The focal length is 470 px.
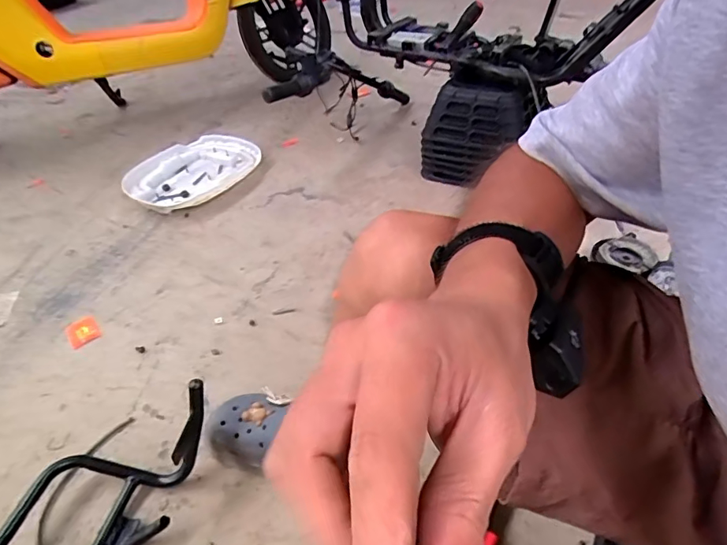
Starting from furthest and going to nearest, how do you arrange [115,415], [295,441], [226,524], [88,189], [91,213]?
[88,189] > [91,213] > [115,415] > [226,524] > [295,441]

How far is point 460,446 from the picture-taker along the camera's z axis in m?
0.148

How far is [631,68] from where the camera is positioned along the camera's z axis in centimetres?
27.8

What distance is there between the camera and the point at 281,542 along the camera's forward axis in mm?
617

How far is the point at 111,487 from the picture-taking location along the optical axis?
0.675m

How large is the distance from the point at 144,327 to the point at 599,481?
2.689 ft

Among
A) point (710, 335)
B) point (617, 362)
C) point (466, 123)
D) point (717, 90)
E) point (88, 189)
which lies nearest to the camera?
point (717, 90)

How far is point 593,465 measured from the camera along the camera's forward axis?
0.345m

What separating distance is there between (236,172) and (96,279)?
46.0 cm

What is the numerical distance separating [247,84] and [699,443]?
70.64 inches

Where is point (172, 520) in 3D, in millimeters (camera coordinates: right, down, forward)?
(-260, 339, 644)

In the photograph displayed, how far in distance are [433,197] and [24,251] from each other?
3.243ft

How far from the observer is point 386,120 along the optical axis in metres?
1.496

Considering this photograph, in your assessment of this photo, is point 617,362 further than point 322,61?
No

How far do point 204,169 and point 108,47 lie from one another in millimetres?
479

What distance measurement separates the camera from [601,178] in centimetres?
31.5

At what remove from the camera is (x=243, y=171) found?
1.307 meters

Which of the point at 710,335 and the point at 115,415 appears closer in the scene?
the point at 710,335

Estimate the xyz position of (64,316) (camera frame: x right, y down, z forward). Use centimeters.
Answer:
(-59.6, 8.7, 94.1)

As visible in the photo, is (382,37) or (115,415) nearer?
(115,415)

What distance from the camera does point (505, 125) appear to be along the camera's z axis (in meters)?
1.067

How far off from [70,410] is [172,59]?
117.0cm

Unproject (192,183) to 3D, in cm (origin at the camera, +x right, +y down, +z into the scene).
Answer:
(-46.1, -24.2, 127.6)
